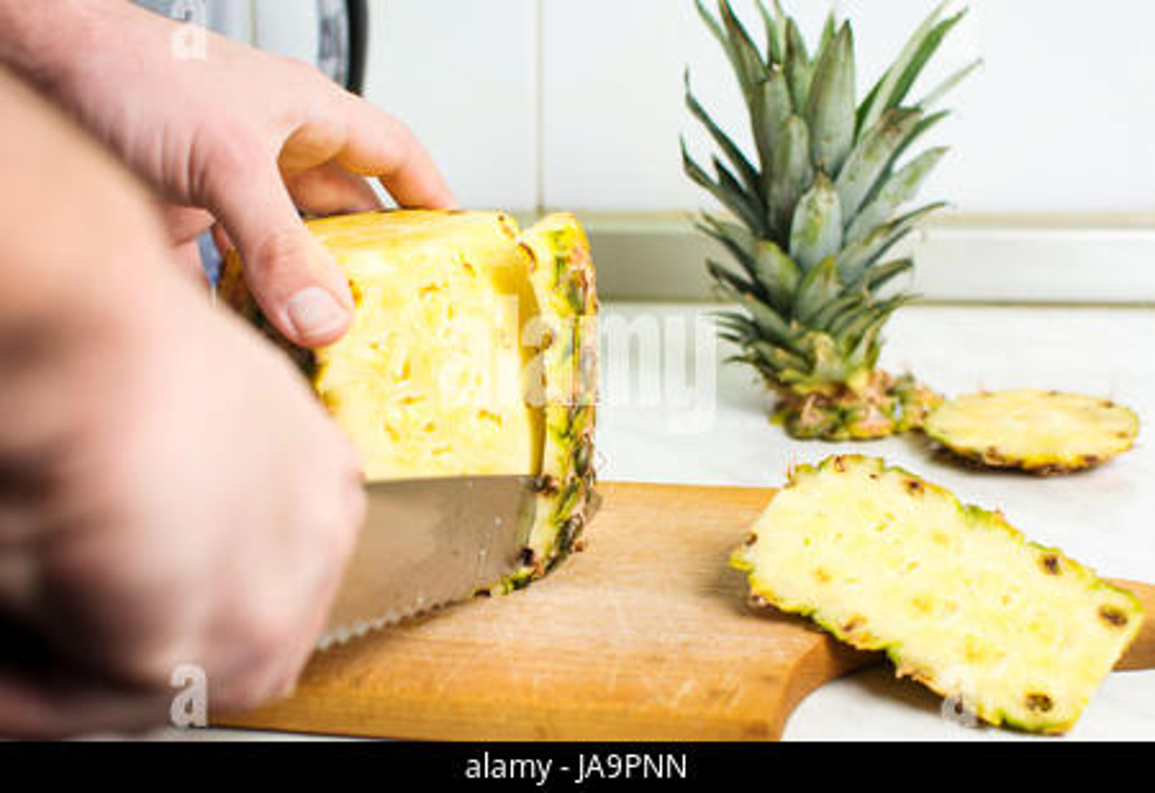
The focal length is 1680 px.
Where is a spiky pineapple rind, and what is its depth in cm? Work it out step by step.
Position in the image: (897, 650)
Edges: (753, 537), (1117, 655)
Size in pixels = sqrt((1117 - 753)^2 + (655 - 537)^2) = 383 px
Real size: about 12.2 cm
Depth = focal length * real size / size in pixels = 1680 * 12.2 / 383 = 53.5 cm
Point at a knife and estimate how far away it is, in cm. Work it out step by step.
Position in the image: (429, 547)
Edges: (319, 642), (532, 483)
Size in pixels = sqrt((532 - 319)^2 + (642 - 483)^2) = 266 px
Real size: about 8.7 cm
Depth = focal length * real size / size in pixels = 1680 * 8.7 / 266 = 54.9 cm
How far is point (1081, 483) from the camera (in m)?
0.71
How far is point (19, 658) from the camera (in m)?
0.35
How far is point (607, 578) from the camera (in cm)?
60.2
